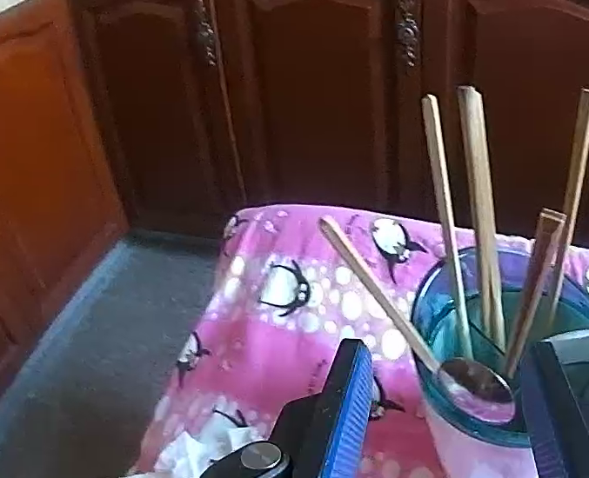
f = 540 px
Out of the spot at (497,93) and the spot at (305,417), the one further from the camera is the spot at (497,93).
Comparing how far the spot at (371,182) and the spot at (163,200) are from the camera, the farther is the spot at (163,200).
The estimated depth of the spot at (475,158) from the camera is 28 cm.
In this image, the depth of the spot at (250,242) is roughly 52 cm.
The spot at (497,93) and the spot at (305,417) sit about 90 cm from each other.
